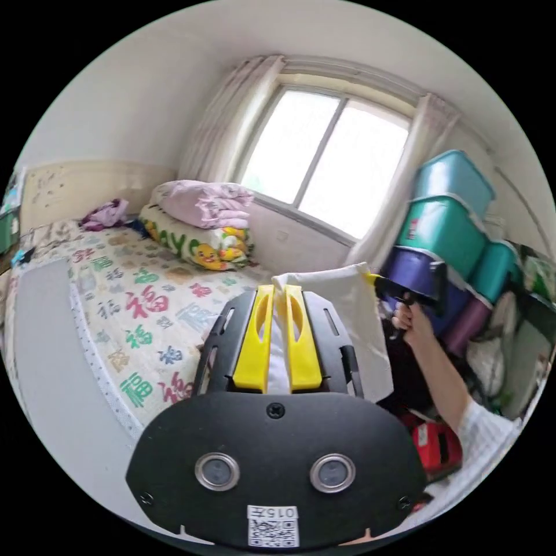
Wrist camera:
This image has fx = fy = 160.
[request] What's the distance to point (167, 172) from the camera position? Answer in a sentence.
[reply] That's 4.6 feet.
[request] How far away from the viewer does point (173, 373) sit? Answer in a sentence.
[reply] It's about 1.4 feet away.
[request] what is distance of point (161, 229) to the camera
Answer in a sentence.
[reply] The depth is 3.1 feet.
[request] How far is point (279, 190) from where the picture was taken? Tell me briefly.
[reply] Somewhere near 4.6 feet.
